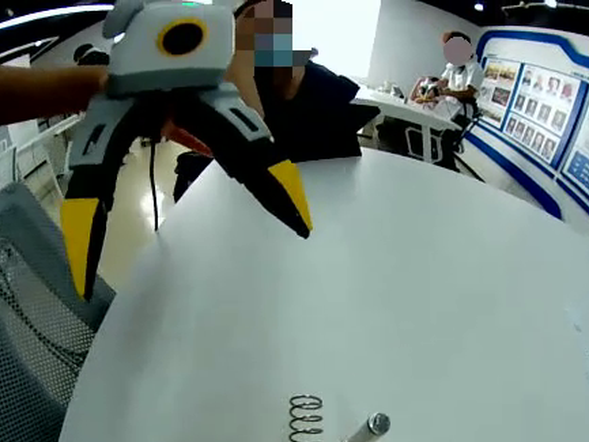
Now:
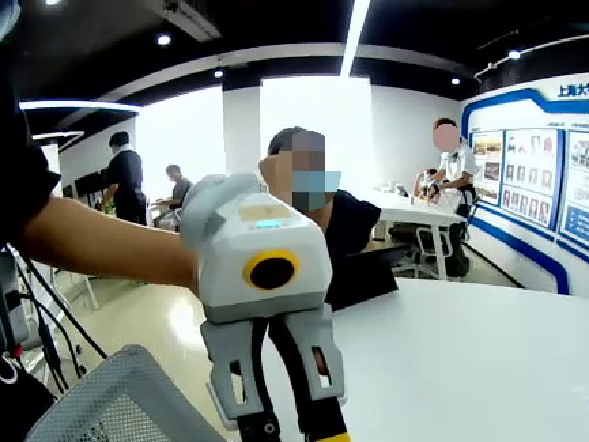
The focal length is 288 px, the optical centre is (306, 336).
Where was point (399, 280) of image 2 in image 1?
[365, 149]
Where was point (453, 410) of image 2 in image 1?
[399, 275]
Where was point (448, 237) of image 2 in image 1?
[439, 142]
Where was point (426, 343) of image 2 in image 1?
[380, 204]
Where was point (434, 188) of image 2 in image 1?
[433, 91]
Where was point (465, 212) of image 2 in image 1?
[463, 124]
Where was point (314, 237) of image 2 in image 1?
moved
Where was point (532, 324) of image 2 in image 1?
[515, 224]
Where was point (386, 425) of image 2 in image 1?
[305, 276]
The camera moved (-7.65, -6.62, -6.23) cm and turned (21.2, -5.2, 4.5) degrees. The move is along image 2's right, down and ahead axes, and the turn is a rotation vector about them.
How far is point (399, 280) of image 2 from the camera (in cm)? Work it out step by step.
Match in image 1: (365, 149)
Lens distortion: too large to triangulate
Depth by eye ≈ 71.2 cm
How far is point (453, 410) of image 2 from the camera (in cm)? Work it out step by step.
Match in image 1: (399, 275)
Lens distortion: too large to triangulate
Depth by eye ≈ 34.7 cm
